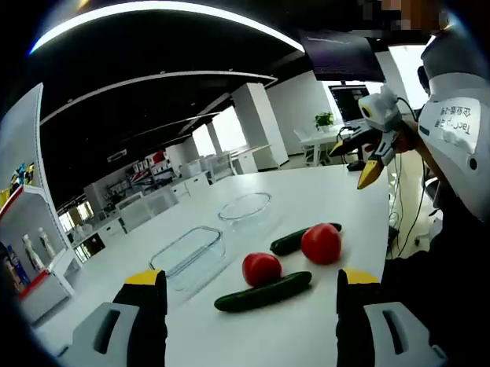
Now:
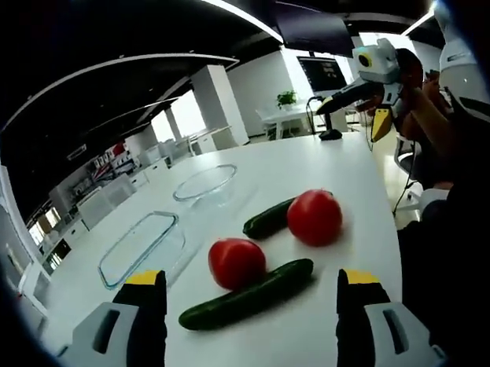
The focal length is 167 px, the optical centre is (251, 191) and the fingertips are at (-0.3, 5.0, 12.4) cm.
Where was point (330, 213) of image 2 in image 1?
[332, 242]
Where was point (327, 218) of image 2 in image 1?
[329, 246]
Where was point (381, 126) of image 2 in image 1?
[368, 174]
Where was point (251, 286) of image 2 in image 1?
[268, 285]
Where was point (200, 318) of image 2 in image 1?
[230, 303]
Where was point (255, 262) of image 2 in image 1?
[274, 270]
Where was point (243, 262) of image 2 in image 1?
[266, 269]
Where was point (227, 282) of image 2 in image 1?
[253, 281]
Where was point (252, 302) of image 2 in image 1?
[268, 296]
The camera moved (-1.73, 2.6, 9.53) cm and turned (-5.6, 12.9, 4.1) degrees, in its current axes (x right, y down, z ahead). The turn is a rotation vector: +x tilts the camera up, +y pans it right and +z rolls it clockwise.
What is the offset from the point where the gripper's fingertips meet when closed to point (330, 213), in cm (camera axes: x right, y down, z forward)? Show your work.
Match in image 1: (332, 242)
Lens distortion: too large to triangulate
Depth ≈ 18.2 cm
Right of the camera ≈ 9.5 cm
Down from the camera ≈ 2.7 cm
From the fingertips = (right, down, depth) - fingertips = (9.5, 2.7, 18.2) - (-0.3, 5.0, 12.4) = (9.8, -2.3, 5.8) cm
Between the fingers? no
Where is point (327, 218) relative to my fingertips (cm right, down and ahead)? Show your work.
Match in image 1: (329, 246)
Lens distortion: too large to triangulate
Depth ≈ 18.2 cm
Right of the camera ≈ 9.1 cm
Down from the camera ≈ 3.2 cm
From the fingertips = (right, down, depth) - fingertips = (9.1, 3.2, 18.2) - (-0.3, 5.0, 12.4) = (9.4, -1.8, 5.8) cm
Between the fingers? no
